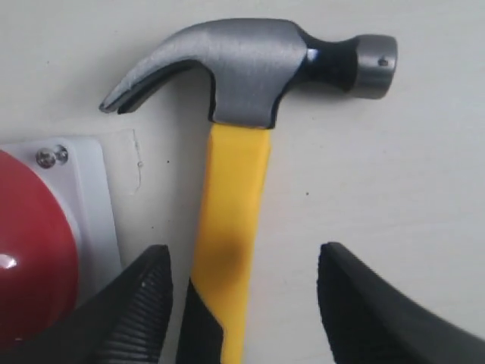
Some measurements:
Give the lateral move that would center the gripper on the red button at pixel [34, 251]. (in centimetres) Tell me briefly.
Estimate: 7.1 centimetres left.

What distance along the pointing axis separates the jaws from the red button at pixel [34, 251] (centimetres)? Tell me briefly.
About 0.9 centimetres.

